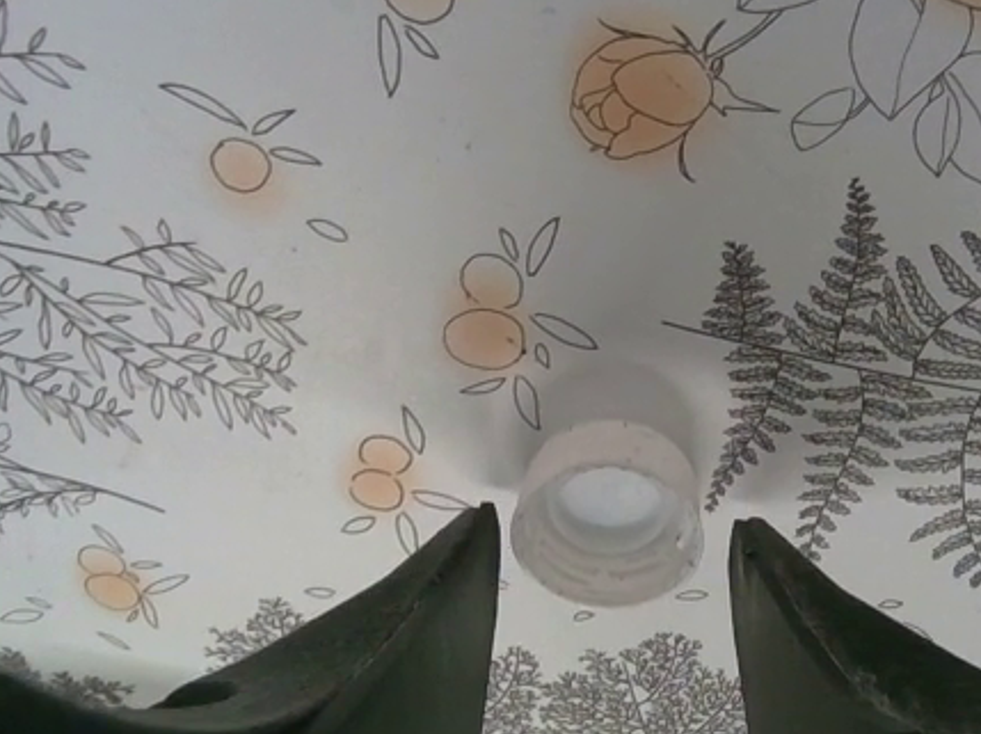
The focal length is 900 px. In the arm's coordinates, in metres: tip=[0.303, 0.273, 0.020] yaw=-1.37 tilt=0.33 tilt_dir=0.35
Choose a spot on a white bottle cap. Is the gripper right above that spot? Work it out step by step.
White bottle cap: pixel (609, 511)
Going straight down, the gripper lands at: (613, 530)
Gap right in the picture ≈ -0.001 m
Gap up in the picture ≈ 0.002 m
Picture right, in the arm's axes = (cos(yaw), sin(yaw)) = (cos(-1.37), sin(-1.37)) = (0.199, -0.980)
Picture up, in the arm's axes = (-sin(yaw), cos(yaw)) = (0.980, 0.199)
Move = gap right × picture right + gap up × picture up = -0.001 × (0.199, -0.980) + 0.002 × (0.980, 0.199) = (0.002, 0.001) m
New position = tip + move = (0.303, 0.273) + (0.002, 0.001) = (0.305, 0.274) m
Length of the move = √(0.002² + 0.001²) = 0.002 m
Lined up (within 0.02 m)? 0.002 < 0.02, so yes
